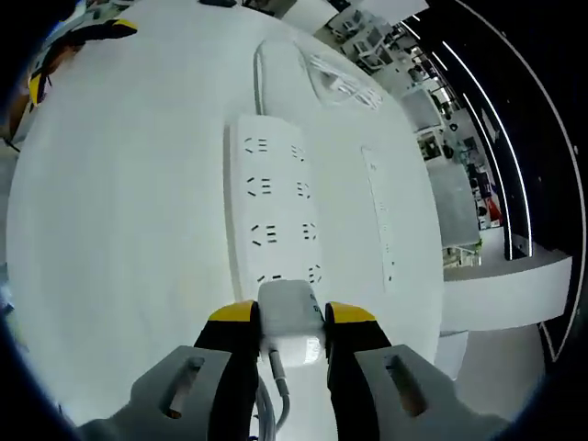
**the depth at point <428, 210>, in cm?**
60.6 cm

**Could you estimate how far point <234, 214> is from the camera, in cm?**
16.9 cm

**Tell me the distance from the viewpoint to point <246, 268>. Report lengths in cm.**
15.8 cm

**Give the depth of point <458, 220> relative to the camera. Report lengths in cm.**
75.1 cm

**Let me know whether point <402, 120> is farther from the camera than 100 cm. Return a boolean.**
False

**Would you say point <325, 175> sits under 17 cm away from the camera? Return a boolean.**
False

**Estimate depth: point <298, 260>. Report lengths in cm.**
17.9 cm

